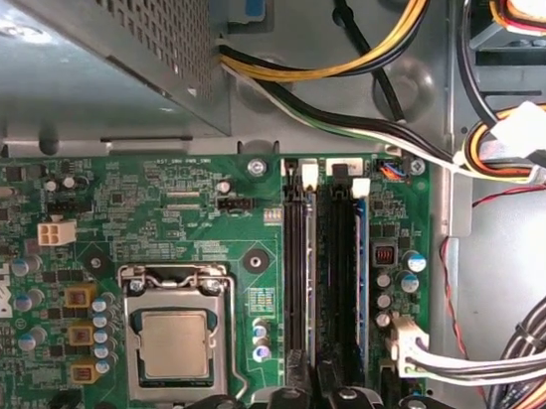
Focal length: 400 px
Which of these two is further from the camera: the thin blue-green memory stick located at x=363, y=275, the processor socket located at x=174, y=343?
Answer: The processor socket.
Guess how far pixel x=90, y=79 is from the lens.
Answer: 0.078 metres.
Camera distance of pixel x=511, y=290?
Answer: 0.193 metres.
